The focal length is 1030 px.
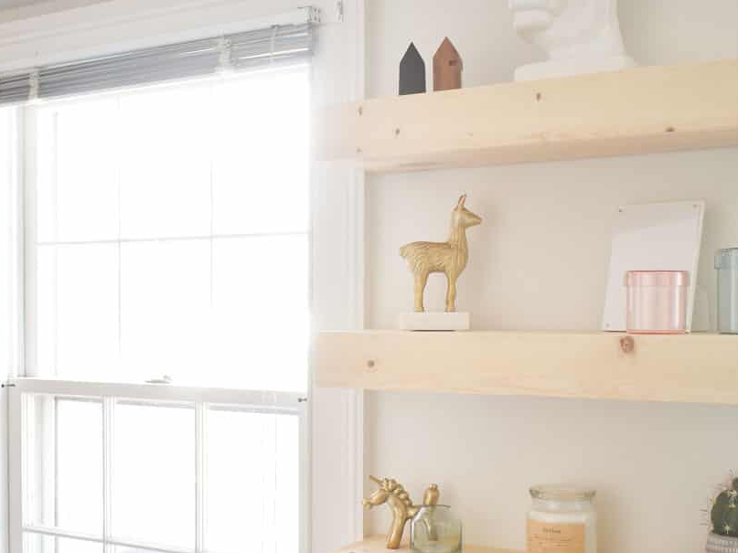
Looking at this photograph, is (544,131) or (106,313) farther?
(106,313)

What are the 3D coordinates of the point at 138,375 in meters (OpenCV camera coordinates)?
(-0.61, 0.26, 2.70)

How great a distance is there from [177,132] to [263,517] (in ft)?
3.30

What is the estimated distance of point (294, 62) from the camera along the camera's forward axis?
241cm

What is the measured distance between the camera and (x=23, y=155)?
2900 mm

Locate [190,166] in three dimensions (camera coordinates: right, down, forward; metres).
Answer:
(-0.46, -0.28, 2.63)

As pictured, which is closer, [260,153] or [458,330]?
[458,330]

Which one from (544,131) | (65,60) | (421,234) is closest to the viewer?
(544,131)

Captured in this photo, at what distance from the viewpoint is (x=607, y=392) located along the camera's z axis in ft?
6.09

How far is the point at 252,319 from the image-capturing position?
252cm

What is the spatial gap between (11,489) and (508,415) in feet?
4.91

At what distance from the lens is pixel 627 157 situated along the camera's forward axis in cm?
212

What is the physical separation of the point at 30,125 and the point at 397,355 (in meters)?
1.44

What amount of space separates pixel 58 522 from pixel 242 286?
919 mm

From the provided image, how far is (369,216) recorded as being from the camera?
237 cm

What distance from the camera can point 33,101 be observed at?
277cm

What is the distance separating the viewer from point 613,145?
6.50 feet

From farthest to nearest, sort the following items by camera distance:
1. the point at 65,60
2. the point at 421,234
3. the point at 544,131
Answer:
1. the point at 65,60
2. the point at 421,234
3. the point at 544,131

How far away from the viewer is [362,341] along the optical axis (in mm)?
2113

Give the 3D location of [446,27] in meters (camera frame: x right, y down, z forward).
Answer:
(0.16, -0.54, 2.31)

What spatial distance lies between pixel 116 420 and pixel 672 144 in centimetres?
156

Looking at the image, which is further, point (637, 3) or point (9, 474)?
point (9, 474)

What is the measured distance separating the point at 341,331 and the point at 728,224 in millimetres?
808
